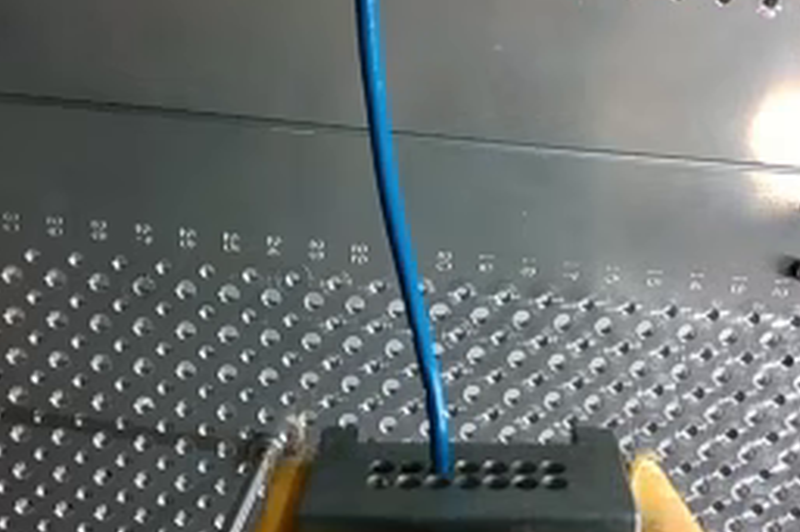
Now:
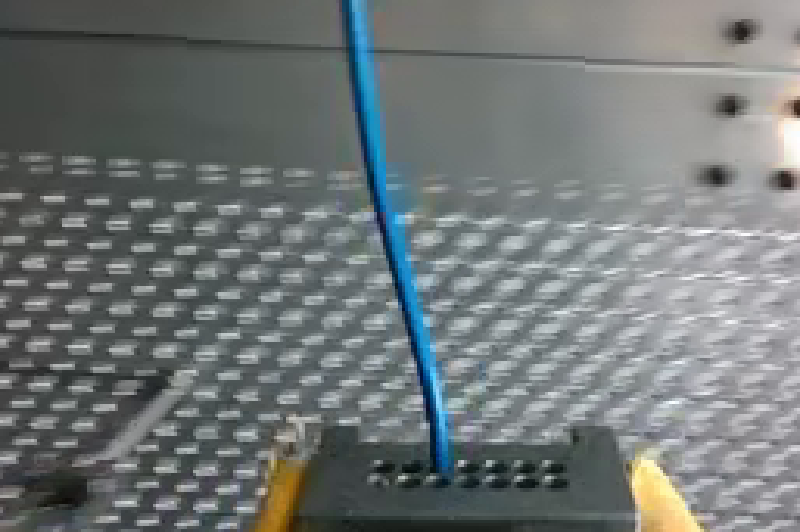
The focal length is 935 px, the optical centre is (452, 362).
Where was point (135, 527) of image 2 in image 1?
out of view
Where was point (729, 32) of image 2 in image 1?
out of view
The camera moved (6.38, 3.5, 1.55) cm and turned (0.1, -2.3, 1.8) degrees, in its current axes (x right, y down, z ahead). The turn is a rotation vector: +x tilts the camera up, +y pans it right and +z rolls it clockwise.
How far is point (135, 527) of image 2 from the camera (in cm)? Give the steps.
In image 1: out of view, so can't triangulate
Estimated depth ≈ 47.9 cm
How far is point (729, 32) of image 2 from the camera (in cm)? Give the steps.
In image 1: out of view, so can't triangulate
Estimated depth ≈ 40.0 cm
